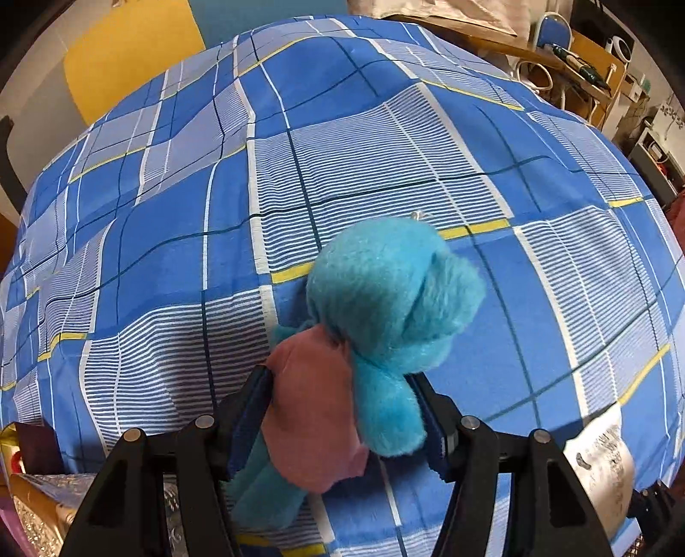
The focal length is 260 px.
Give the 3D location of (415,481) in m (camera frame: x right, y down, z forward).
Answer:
(0.040, 0.093, 0.107)

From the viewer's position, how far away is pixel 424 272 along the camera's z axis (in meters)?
0.08

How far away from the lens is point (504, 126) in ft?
0.53

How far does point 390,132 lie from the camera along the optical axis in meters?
0.19

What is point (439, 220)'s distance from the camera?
6.17 inches

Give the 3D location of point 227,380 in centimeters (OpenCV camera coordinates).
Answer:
(-5.9, 4.4, 13.0)

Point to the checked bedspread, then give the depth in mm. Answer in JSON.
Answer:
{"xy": [385, 150], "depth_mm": 184}

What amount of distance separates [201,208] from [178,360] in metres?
0.12

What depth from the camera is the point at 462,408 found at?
0.12 m

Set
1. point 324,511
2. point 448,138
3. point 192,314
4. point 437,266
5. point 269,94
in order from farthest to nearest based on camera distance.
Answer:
point 269,94 → point 448,138 → point 192,314 → point 324,511 → point 437,266

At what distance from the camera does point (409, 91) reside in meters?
0.18

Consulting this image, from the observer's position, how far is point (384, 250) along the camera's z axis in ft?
0.26

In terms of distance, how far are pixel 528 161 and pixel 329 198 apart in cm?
17.0

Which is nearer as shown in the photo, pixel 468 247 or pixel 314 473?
pixel 314 473

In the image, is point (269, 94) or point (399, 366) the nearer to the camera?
point (399, 366)

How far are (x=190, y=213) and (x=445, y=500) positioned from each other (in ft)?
0.83

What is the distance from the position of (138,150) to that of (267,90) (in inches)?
8.92

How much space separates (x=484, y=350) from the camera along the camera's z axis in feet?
0.41
